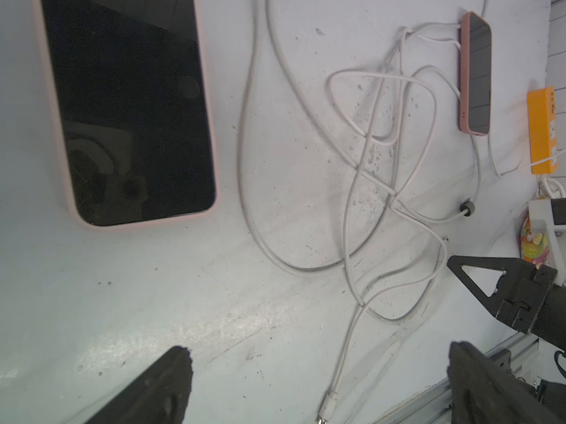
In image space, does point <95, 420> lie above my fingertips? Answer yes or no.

no

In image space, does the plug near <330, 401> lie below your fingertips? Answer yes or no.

yes

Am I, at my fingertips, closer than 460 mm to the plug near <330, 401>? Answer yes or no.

yes

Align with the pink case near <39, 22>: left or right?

left

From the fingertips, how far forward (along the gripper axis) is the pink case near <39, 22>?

around 8.9 cm

